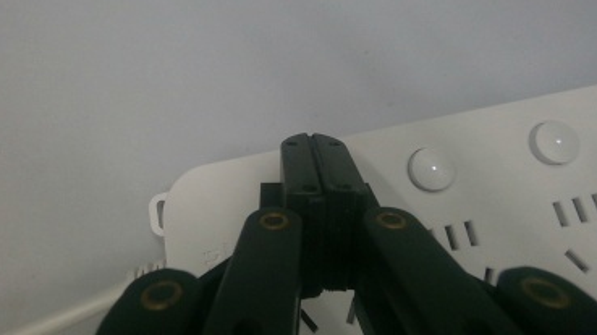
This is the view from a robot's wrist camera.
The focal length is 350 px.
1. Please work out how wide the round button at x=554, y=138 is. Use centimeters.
Roughly 1.6 cm.
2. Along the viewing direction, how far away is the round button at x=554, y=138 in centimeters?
The round button at x=554, y=138 sits about 11.3 cm away.
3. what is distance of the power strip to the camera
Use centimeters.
11.3 cm, roughly.
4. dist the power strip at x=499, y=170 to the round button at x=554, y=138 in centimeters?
It's about 2.1 cm.
